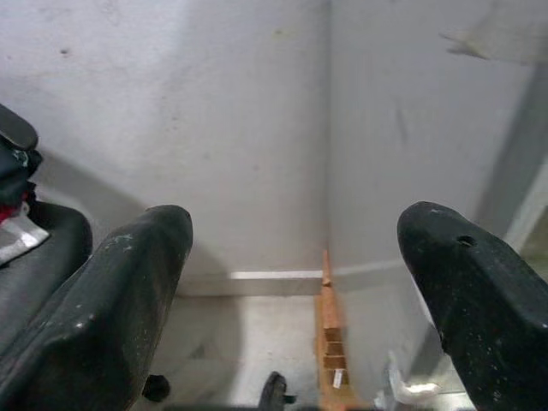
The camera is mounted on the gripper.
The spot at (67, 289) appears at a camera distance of 2.4 in.
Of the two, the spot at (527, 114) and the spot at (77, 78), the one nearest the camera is the spot at (527, 114).
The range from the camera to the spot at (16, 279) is 18.7 in.
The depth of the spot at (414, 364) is 9.3 in.
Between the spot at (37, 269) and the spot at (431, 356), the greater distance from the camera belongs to the spot at (37, 269).
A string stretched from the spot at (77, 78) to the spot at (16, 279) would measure 13.2 in.
